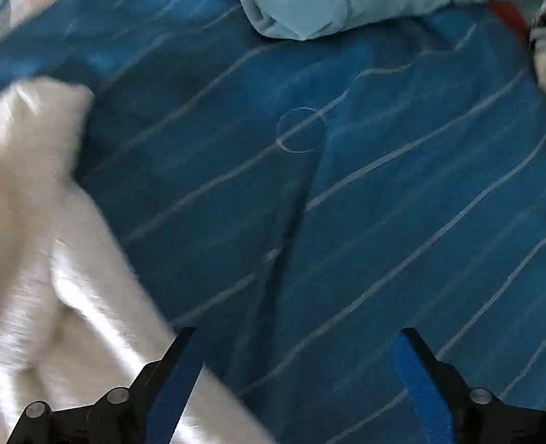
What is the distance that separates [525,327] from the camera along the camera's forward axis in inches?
5.69

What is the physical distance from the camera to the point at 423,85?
0.18 metres

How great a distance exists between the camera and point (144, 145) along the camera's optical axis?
164 millimetres

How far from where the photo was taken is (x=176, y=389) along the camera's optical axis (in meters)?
0.08

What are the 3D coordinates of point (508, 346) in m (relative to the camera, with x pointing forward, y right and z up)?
(0.142, 0.145, -0.075)

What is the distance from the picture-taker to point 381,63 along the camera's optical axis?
0.18 m

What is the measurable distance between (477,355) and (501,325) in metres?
0.03

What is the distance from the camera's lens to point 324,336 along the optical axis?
0.476ft

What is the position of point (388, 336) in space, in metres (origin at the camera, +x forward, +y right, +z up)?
(0.145, 0.059, -0.058)

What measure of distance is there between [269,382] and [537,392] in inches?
7.29

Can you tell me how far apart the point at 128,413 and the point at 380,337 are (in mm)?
124

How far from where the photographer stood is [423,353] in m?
0.08

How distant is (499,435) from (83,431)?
0.342 ft

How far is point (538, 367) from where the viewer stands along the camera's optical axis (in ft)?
0.45

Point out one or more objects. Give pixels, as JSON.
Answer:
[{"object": "blue striped cover", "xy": [352, 210]}]
